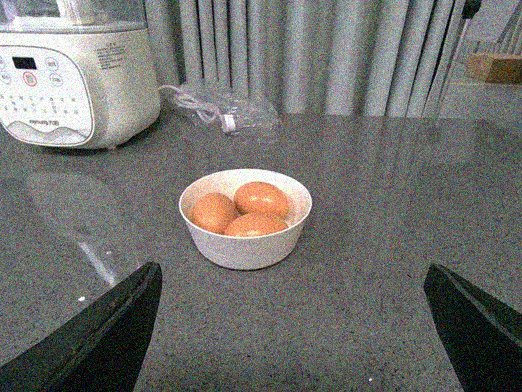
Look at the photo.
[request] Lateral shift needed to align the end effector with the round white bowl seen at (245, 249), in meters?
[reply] 0.021 m left, approximately.
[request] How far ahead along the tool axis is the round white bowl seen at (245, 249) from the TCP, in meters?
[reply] 0.127 m ahead.
